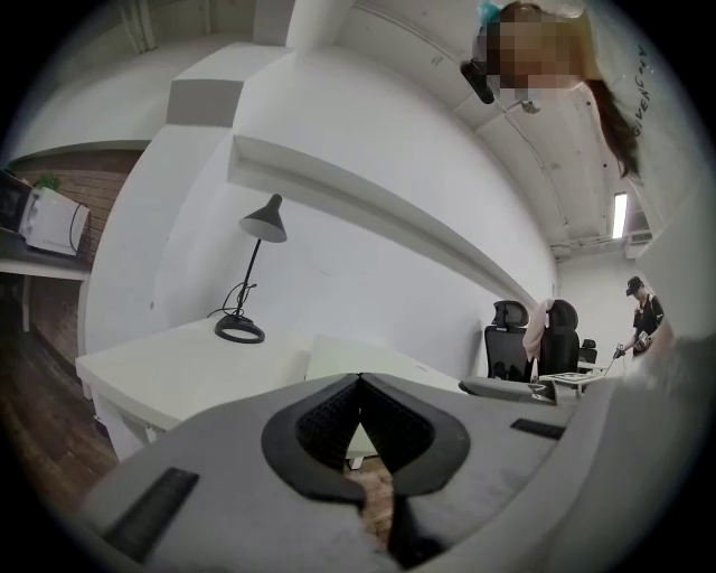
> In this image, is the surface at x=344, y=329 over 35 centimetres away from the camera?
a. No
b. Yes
b.
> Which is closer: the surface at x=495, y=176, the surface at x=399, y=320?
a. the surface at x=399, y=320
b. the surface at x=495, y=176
a.
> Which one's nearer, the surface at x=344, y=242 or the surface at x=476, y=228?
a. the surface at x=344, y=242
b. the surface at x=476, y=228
a.
